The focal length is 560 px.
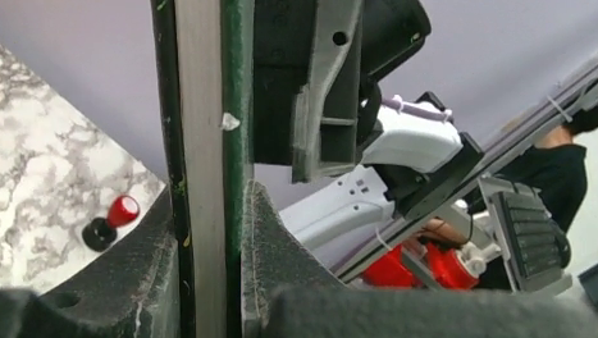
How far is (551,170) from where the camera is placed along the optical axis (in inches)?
70.54

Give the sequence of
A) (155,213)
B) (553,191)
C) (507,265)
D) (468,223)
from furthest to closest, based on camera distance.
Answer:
(553,191)
(468,223)
(507,265)
(155,213)

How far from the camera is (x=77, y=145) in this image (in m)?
0.791

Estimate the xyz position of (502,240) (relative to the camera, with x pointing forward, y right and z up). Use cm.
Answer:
(81.6, 28.1, -9.7)

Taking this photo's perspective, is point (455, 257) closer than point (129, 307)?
No

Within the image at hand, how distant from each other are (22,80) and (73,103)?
0.093 metres

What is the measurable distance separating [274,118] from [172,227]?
186 mm

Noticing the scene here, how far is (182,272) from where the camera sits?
0.317 feet

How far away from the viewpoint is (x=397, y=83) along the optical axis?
2.745 feet

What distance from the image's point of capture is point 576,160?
1803 millimetres

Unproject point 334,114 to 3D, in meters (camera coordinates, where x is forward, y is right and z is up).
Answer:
(0.287, 0.018, 0.028)

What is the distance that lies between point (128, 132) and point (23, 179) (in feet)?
0.797

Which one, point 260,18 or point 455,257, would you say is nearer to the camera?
point 260,18

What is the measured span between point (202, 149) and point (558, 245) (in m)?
1.103

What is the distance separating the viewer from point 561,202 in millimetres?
1793

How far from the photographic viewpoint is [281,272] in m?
0.087

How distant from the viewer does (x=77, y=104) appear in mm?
861

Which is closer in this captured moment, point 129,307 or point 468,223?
point 129,307

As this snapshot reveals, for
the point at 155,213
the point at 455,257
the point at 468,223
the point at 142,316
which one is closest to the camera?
the point at 142,316

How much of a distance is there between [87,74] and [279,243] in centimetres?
82.5

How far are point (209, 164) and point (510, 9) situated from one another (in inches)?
31.49

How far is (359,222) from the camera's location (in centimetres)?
64.7

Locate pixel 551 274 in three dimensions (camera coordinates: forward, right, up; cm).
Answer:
(95.3, 40.3, -16.8)
